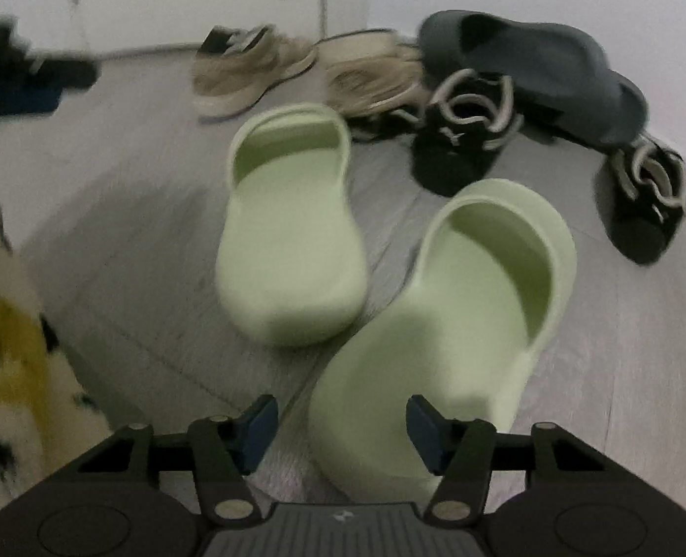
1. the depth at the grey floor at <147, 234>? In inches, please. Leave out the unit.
11.5
